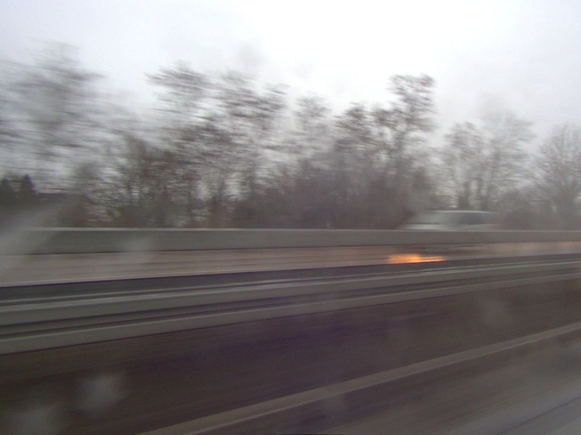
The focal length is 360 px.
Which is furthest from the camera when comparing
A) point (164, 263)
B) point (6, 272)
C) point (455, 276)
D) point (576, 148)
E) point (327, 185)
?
point (576, 148)

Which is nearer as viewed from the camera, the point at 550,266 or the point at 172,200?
the point at 550,266

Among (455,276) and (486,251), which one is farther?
(486,251)

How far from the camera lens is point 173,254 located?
3243 millimetres

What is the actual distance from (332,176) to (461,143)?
14016 mm

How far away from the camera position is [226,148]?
898 inches

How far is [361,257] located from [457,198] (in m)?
29.0

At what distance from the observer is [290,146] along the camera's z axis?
25.2m

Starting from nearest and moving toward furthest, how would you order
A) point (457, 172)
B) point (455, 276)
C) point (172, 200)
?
point (455, 276) < point (172, 200) < point (457, 172)

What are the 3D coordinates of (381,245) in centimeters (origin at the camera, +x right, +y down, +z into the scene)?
(116, 34, 450)

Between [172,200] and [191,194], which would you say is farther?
[191,194]

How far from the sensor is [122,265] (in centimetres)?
316

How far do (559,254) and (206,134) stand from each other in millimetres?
16150

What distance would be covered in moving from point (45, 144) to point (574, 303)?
1912 centimetres

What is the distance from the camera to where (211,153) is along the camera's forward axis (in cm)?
2209

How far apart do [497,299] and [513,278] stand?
62 cm

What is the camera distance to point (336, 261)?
4479mm

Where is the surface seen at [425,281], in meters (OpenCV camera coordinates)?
(1.69, 0.77, 4.38)

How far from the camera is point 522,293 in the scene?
639 centimetres

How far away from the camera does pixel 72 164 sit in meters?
17.2

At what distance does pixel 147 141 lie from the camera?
18558 millimetres

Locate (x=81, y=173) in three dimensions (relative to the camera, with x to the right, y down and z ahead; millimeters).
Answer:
(-10662, -2152, 18931)

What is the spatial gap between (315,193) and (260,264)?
19.2 m
